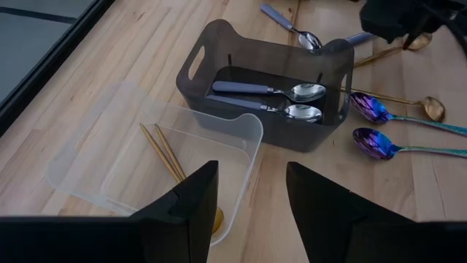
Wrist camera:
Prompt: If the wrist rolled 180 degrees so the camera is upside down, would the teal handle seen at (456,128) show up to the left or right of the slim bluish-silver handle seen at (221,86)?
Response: Left

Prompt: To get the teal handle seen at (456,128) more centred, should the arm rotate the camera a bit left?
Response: No

